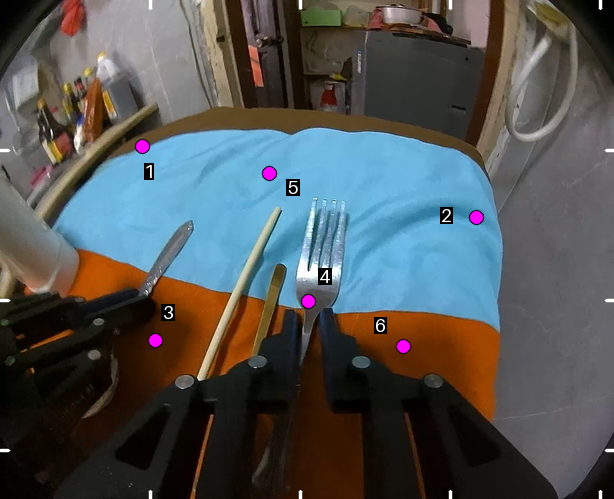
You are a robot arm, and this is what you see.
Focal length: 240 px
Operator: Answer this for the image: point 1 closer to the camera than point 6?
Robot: no
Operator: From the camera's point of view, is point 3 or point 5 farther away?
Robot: point 5
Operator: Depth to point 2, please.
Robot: ~14.0 centimetres
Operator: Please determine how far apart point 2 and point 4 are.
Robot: ~13.7 centimetres
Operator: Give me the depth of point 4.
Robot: ~12.6 centimetres
